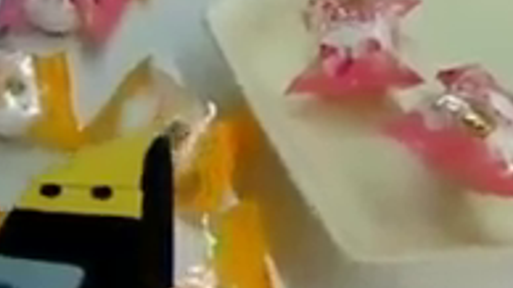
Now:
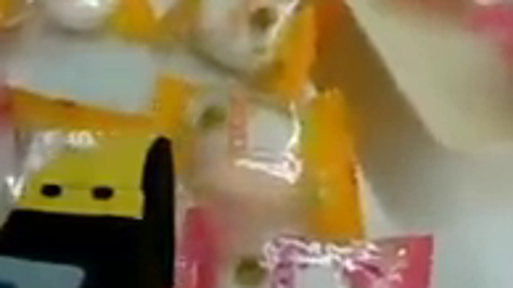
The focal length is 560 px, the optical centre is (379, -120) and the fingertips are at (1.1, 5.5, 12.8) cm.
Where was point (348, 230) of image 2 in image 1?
out of view
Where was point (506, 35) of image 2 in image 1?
[421, 144]
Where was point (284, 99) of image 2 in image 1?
[198, 211]
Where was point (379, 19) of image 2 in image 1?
[294, 131]
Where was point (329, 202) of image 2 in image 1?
out of view
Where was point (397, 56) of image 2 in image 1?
[309, 170]
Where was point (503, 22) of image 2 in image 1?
[417, 131]
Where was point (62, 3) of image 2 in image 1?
out of view
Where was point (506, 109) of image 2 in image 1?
[421, 219]
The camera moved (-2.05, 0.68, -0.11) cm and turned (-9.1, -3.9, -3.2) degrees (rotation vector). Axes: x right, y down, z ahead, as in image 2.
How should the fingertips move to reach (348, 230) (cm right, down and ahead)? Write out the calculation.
In image 1: out of view, so can't triangulate
Estimated depth ≈ 12.9 cm
Right of the camera ≈ -0.8 cm
Down from the camera ≈ 9.4 cm
From the fingertips = (right, down, depth) − fingertips = (-0.8, 9.4, 12.9) − (1.1, 5.5, 12.8) = (-1.9, 3.9, 0.1) cm
If I closed now, would that point be between the fingertips? no
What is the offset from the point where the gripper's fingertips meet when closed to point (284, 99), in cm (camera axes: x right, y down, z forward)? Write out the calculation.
In image 1: (198, 211)
Lens distortion: too large to triangulate
Estimated depth ≈ 15.8 cm
Right of the camera ≈ -2.9 cm
Down from the camera ≈ 6.6 cm
From the fingertips = (right, down, depth) − fingertips = (-2.9, 6.6, 15.8) − (1.1, 5.5, 12.8) = (-4.0, 1.1, 3.0) cm
If I closed now, would that point be between the fingertips? no
